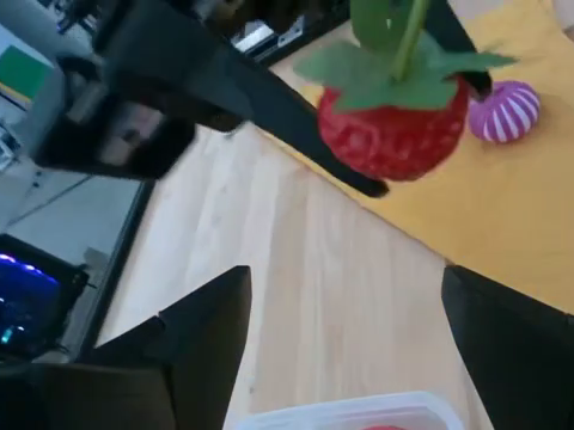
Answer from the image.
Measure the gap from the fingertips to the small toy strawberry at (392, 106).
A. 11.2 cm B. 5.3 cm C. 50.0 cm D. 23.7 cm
B
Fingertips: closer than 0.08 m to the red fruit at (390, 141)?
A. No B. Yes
B
